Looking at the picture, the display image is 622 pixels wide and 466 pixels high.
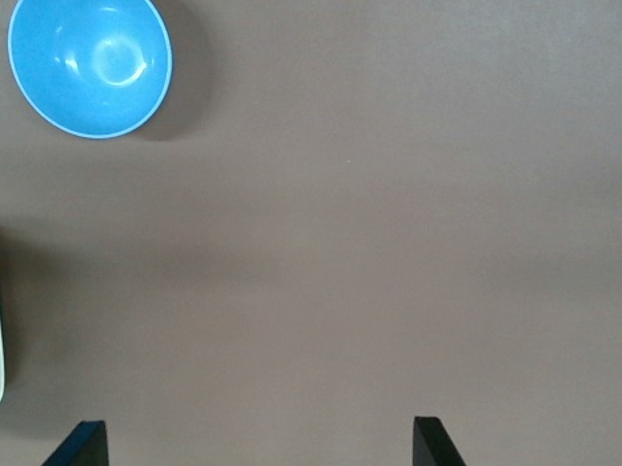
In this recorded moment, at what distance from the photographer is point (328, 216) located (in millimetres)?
509

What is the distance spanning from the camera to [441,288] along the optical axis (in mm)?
531

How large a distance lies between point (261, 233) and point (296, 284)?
64mm

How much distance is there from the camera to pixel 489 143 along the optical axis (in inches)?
19.29

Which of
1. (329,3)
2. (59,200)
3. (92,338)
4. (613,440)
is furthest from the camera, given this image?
(613,440)

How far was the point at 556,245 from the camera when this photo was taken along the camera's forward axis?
519mm

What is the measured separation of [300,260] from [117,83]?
0.785 feet

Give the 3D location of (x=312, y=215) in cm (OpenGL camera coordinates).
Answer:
(0.1, 1.8, -50.8)

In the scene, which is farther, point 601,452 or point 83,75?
point 601,452

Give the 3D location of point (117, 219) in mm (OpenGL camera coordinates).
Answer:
(-192, 14, -508)

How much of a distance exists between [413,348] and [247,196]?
0.237m

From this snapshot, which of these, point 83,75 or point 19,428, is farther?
point 19,428

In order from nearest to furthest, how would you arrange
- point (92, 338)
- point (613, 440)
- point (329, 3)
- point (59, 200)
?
point (329, 3)
point (59, 200)
point (92, 338)
point (613, 440)

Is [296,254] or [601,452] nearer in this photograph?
[296,254]

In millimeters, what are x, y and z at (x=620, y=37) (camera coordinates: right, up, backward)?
(276, 174, -465)

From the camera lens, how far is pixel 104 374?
557 millimetres

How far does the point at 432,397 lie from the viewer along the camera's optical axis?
0.567 meters

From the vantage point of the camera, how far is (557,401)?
0.569 metres

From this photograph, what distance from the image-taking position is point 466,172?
498 millimetres

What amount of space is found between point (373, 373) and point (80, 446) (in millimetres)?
456

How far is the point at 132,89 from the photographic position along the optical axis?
0.459m

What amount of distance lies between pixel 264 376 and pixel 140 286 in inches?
6.42

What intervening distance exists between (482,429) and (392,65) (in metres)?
0.404
